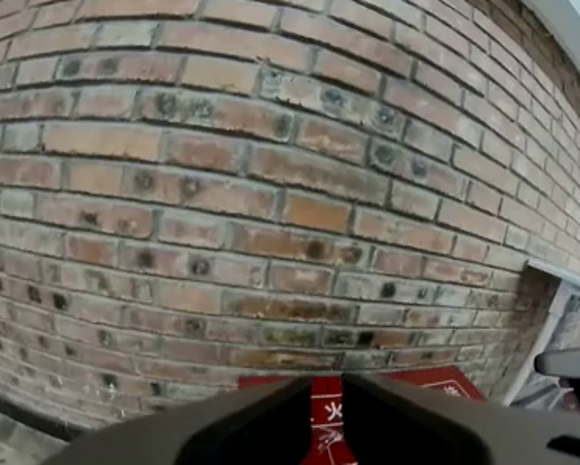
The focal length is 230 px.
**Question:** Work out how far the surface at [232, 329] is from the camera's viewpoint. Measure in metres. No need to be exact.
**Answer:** Estimated at 0.39 m.

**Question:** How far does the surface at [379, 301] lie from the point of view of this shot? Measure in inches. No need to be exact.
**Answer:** About 16 in from the camera.

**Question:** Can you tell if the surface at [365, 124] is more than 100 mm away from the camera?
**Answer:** Yes

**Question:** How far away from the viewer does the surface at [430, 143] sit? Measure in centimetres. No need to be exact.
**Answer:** The camera is 37 cm from the surface at [430, 143].

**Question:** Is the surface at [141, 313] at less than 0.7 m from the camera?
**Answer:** Yes

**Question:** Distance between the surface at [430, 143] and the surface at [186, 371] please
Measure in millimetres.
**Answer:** roughly 625 mm

